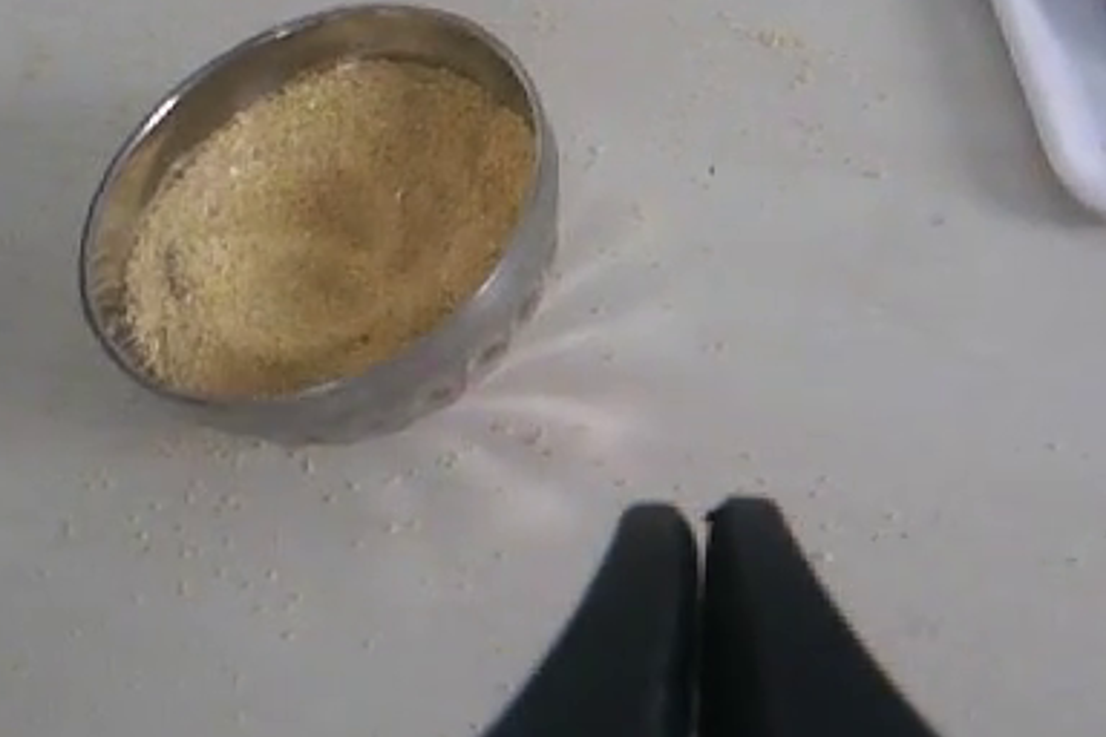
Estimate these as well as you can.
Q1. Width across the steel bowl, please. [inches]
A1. ~5.5 inches.

